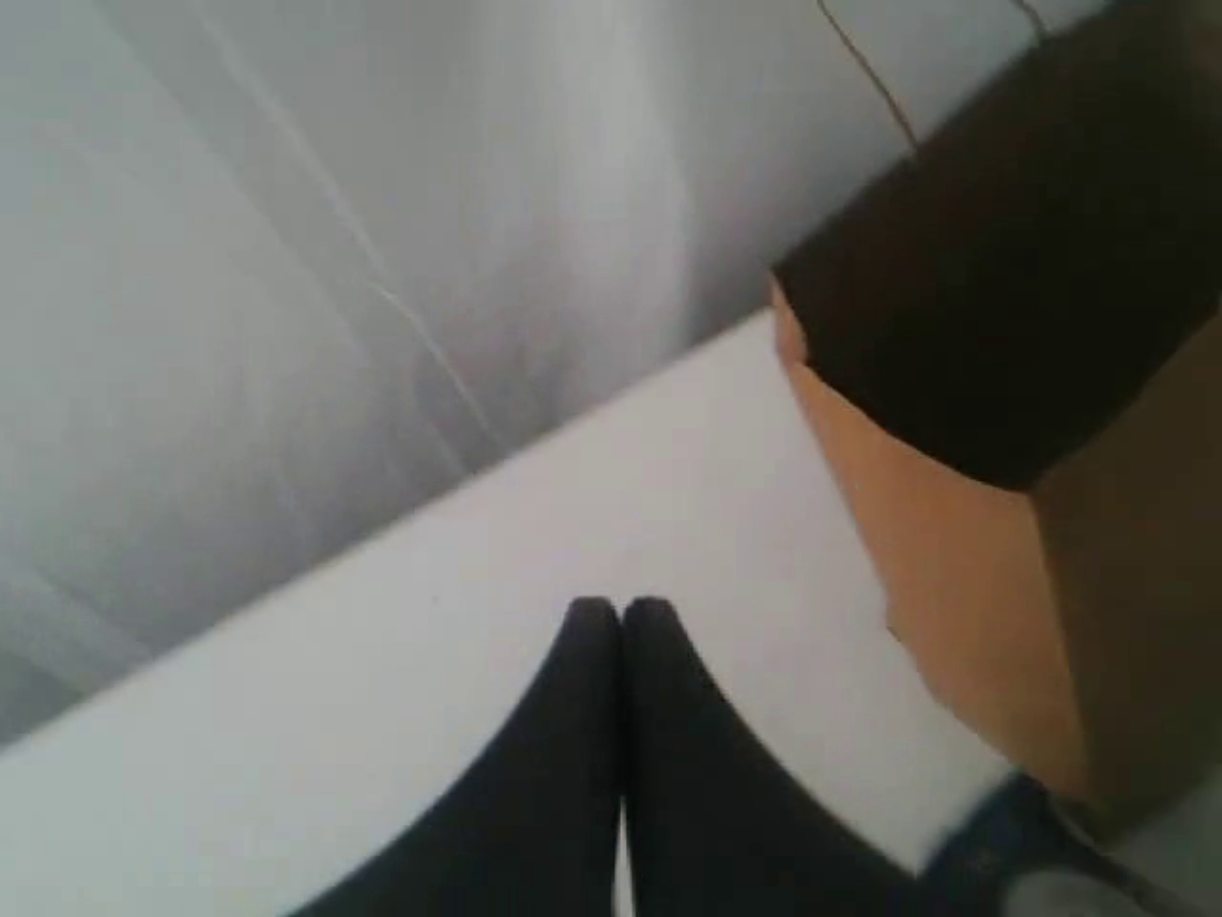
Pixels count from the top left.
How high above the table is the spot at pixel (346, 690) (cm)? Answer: 0.0
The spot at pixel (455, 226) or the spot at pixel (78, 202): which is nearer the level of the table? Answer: spot at pixel (455, 226)
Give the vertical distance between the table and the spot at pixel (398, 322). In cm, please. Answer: 10.2
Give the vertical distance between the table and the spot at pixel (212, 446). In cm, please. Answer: 8.1
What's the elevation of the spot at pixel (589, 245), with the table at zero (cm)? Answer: 8.5
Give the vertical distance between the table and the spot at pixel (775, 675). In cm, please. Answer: 0.0
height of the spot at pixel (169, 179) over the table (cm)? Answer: 25.1
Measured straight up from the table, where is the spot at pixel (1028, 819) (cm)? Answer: 2.7
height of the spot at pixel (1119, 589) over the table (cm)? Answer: 18.1
